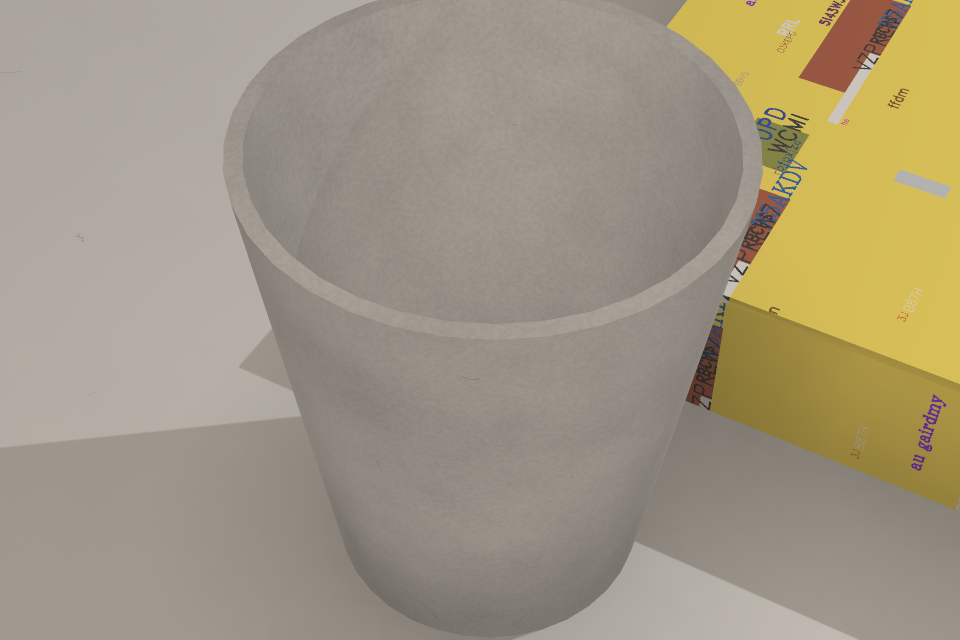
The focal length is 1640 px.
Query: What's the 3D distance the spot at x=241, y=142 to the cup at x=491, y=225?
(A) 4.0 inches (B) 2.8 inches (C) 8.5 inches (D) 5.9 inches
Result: B
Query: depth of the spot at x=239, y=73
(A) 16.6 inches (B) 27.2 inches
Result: A
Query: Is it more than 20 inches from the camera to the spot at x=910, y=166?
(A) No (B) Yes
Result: A
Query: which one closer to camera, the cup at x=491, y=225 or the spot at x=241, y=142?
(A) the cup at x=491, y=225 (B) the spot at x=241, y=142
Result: B
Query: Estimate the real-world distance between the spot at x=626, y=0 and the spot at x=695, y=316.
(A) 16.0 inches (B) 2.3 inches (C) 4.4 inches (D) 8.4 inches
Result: D
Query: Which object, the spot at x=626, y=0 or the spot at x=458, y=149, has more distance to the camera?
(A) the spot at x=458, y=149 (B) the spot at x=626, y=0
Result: B
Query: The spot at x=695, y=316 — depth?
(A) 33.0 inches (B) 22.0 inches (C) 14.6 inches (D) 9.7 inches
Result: D
